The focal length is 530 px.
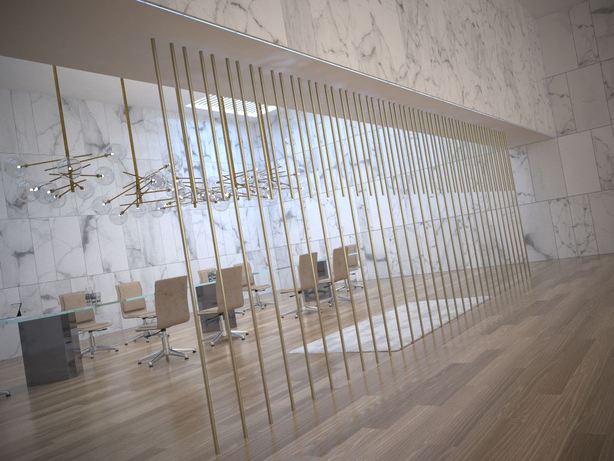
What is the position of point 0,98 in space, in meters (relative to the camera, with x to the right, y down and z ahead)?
(-5.77, -2.48, 10.03)

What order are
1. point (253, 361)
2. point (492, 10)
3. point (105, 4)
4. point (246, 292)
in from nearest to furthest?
point (105, 4) → point (253, 361) → point (492, 10) → point (246, 292)

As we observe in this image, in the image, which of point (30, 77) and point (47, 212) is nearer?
point (30, 77)

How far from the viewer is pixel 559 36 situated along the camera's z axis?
10.8 m

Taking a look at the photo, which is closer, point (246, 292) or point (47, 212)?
point (47, 212)

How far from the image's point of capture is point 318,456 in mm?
2777

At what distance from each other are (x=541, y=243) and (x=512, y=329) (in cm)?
700

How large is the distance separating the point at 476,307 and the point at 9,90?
30.6 feet

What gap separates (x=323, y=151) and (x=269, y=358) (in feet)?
31.2

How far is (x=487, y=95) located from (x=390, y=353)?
14.4 ft

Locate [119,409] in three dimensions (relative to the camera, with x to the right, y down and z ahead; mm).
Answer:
(-1575, 1505, 4470)

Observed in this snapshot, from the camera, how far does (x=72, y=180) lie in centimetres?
713

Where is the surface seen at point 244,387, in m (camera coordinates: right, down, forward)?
(-0.53, 1.33, 4.53)

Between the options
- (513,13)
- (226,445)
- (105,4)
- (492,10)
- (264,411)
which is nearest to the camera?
(105,4)

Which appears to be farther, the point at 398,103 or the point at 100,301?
the point at 100,301

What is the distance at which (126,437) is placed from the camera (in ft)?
12.0

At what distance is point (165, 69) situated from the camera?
3.80 meters

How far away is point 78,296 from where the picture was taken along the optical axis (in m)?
8.40

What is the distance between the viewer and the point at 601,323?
472cm

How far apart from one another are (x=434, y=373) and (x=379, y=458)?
4.93 ft

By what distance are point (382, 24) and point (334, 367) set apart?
127 inches

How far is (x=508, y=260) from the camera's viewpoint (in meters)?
11.8

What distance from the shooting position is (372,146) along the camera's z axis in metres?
13.6
